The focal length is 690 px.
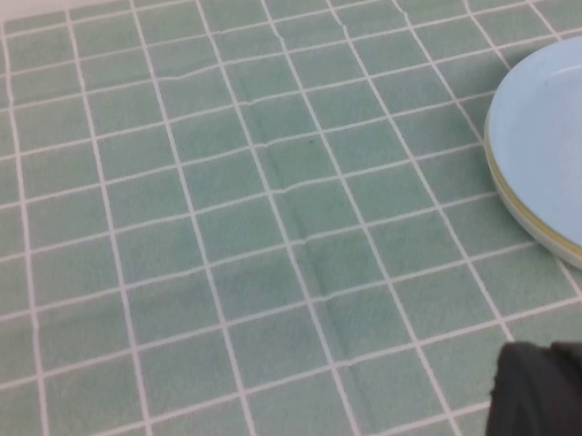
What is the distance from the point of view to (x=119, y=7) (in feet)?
1.93

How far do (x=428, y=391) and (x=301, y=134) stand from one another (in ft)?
0.68

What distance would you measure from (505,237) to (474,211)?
0.03 meters

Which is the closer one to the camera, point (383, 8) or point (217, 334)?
point (217, 334)

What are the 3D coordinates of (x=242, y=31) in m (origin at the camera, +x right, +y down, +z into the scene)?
(-0.040, -0.152, 0.571)

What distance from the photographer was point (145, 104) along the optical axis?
0.52 meters

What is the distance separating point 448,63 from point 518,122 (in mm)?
86

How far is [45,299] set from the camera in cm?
41.4

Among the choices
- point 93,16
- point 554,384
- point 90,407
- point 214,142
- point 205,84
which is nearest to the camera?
point 554,384

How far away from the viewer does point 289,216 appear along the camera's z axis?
0.45m

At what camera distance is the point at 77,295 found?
0.42m

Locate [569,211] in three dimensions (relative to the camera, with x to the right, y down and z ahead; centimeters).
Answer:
(17.5, -0.4, 44.5)

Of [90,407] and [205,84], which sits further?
[205,84]

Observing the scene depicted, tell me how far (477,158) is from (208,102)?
19.8 cm

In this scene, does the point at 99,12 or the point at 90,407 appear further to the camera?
the point at 99,12

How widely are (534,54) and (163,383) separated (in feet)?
1.14

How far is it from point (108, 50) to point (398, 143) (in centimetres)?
24.3

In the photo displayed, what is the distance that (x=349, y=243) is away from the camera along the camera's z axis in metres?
0.44

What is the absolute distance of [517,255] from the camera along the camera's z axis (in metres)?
0.43

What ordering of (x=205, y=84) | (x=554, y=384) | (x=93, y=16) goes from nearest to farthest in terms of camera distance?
(x=554, y=384) < (x=205, y=84) < (x=93, y=16)

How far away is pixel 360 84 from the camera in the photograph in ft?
1.75

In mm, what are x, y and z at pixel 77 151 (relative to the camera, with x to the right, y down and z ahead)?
(-150, -47, 489)

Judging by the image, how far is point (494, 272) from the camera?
42.6 cm
